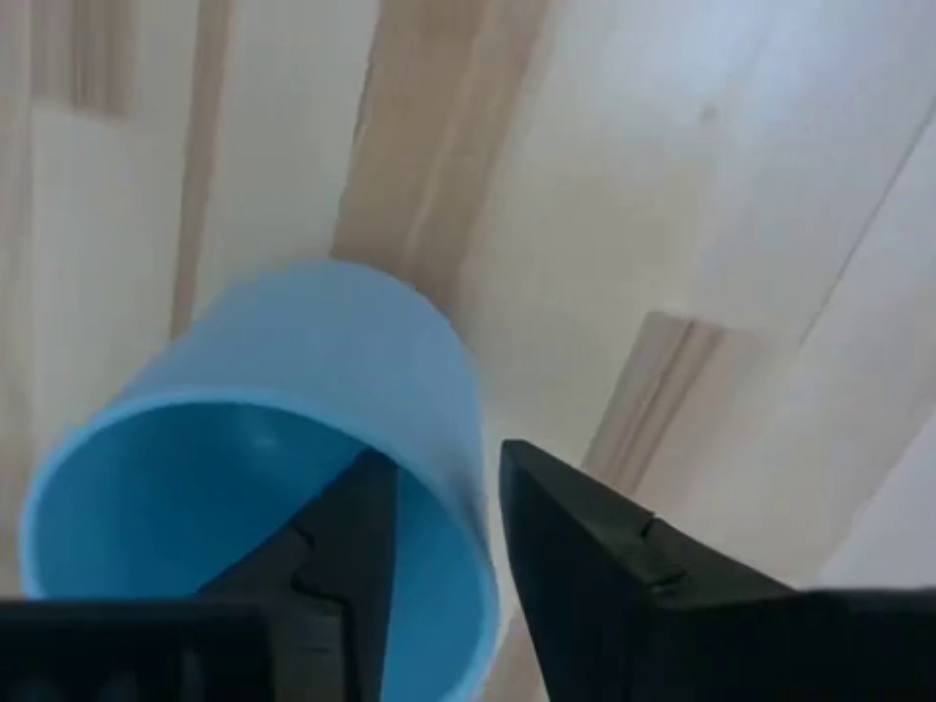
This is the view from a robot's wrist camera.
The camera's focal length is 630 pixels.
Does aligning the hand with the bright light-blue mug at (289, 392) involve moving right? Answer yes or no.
No.
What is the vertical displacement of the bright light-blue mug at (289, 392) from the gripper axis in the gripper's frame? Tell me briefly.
About 0.020 m up.
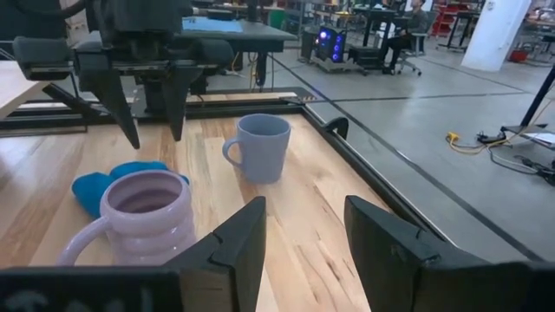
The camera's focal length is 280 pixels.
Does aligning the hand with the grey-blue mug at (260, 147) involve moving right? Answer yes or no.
No.
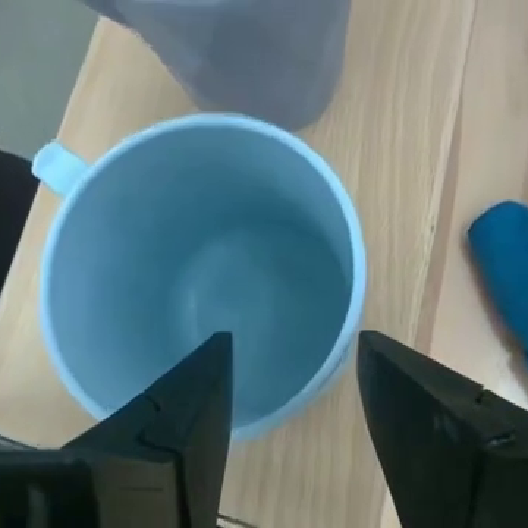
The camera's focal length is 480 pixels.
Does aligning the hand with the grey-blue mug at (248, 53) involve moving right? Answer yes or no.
No.
